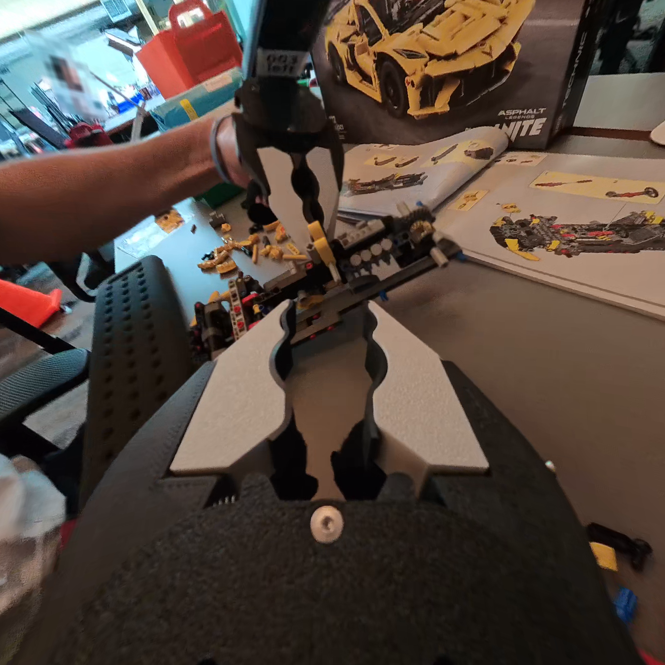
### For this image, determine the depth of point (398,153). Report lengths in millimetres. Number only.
438

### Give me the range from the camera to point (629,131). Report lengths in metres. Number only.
0.304

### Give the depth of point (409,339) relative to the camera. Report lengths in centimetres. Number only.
10.4

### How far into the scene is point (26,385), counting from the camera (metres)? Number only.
0.371

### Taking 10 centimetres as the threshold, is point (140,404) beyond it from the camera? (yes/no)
Yes

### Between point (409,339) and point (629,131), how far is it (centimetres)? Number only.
42.0

